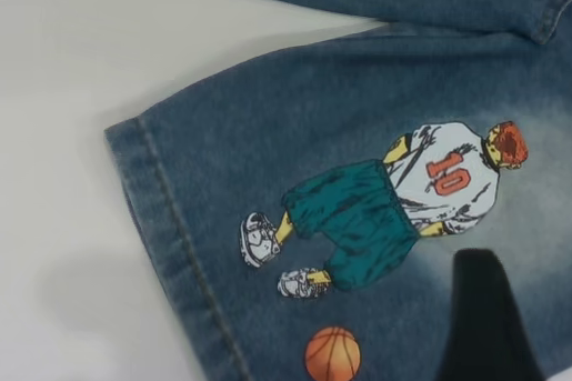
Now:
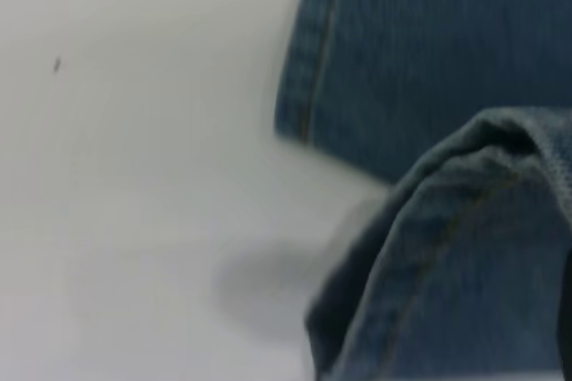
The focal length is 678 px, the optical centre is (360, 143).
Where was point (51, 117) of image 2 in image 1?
out of view
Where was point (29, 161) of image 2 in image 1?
out of view
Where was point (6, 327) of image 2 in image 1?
out of view
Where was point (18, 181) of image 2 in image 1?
out of view
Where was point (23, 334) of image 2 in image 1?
out of view
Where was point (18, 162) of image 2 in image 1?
out of view
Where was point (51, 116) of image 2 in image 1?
out of view
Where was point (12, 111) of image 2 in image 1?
out of view
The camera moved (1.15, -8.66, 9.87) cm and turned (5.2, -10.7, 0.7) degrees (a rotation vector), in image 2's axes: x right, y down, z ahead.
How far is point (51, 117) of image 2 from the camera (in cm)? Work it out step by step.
In image 1: out of view, so can't triangulate
Estimated depth ≈ 26.5 cm
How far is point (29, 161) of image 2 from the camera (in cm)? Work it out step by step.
In image 1: out of view, so can't triangulate
Estimated depth ≈ 26.4 cm
